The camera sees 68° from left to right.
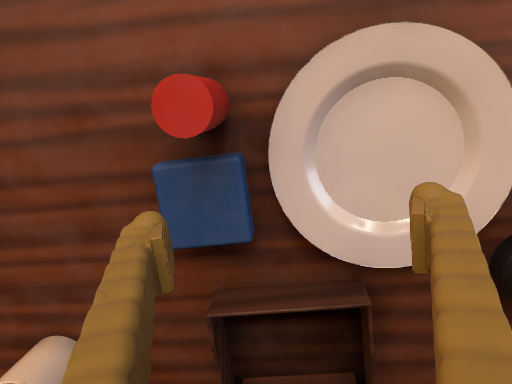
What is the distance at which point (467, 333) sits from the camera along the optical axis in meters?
0.096

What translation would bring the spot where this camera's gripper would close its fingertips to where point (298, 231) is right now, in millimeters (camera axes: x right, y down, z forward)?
(32, 25, 219)

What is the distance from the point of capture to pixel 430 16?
0.382 m

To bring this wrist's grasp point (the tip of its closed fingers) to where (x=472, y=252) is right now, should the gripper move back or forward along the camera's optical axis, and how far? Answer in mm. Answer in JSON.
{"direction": "back", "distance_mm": 93}

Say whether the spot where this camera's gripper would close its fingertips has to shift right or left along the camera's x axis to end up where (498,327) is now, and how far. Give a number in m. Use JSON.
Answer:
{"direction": "right", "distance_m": 0.043}

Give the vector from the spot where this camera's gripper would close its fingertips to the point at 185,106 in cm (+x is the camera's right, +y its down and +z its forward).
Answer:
(-8.1, -9.8, 10.4)

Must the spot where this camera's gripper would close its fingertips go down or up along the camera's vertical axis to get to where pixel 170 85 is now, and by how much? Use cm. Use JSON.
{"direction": "up", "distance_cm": 11.5}

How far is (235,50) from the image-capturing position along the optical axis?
407 millimetres

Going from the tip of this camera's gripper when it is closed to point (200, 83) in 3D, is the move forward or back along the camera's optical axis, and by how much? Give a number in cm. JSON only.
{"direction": "forward", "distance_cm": 9.8}

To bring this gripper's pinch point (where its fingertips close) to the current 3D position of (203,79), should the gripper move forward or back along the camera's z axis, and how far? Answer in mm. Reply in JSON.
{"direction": "forward", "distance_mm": 123}

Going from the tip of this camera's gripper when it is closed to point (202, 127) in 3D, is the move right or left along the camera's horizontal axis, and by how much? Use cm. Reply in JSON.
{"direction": "left", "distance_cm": 6.6}

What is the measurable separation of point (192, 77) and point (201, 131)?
0.047 m

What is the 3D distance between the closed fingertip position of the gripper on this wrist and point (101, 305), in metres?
0.122

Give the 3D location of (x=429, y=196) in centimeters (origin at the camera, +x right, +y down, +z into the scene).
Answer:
(9.1, 0.2, 20.0)

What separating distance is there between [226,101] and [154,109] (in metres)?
0.091

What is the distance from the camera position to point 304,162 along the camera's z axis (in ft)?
1.365

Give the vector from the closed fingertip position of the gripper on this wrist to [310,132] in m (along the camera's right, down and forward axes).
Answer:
(0.040, -0.086, 0.178)

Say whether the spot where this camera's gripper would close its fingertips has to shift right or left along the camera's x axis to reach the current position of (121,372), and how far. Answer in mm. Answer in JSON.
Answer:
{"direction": "left", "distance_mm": 55}

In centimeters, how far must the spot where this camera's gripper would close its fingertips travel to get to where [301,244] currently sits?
22.9

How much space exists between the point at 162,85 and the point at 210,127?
0.060 metres
